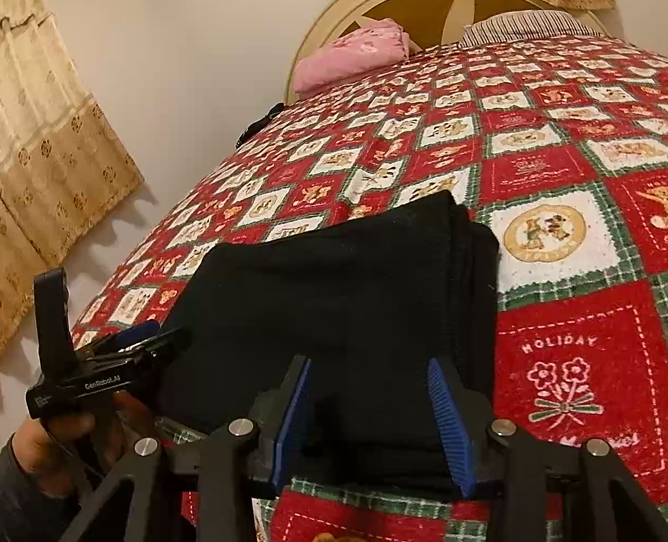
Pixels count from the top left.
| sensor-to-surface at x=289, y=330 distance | 179 mm. |
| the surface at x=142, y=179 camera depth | 1497 mm. |
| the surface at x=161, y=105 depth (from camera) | 1643 mm. |
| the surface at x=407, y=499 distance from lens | 111 mm. |
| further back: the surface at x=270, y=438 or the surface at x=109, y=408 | The surface at x=109, y=408. |
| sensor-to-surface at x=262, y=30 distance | 1544 mm. |
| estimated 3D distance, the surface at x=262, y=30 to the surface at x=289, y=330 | 2042 mm. |
